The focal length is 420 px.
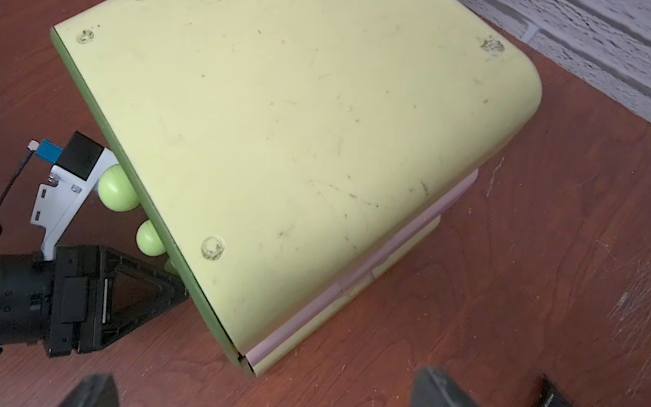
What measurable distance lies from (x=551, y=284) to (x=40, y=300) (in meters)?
0.427

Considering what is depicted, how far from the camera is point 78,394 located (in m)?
0.084

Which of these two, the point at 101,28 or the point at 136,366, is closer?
the point at 101,28

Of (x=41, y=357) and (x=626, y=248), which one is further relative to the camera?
(x=626, y=248)

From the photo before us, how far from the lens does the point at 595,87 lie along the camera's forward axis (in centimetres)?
54.6

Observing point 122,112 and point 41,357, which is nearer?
point 122,112

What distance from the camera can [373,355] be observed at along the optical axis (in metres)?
0.381

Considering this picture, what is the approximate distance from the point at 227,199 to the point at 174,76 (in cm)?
7.0

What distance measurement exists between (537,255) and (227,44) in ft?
1.174

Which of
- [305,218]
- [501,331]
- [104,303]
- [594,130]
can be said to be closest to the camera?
[305,218]

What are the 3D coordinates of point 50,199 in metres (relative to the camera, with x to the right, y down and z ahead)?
(-0.205, -0.003, 0.289)

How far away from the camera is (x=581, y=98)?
1.721 feet

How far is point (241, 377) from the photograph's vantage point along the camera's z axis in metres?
0.360

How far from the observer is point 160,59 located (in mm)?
203

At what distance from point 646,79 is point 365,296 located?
1.313 ft

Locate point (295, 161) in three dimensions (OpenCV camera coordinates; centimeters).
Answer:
(-1.5, -1.8, 19.0)

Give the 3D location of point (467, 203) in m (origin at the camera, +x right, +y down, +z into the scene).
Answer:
(0.139, -0.002, 0.450)

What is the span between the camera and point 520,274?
1.401 ft

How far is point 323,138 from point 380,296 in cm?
23.6

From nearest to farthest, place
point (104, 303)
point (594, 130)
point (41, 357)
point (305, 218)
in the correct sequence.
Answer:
point (305, 218) → point (104, 303) → point (41, 357) → point (594, 130)

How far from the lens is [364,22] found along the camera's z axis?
0.224 m

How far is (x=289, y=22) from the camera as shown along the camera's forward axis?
0.221 meters

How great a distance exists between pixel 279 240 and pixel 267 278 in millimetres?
15
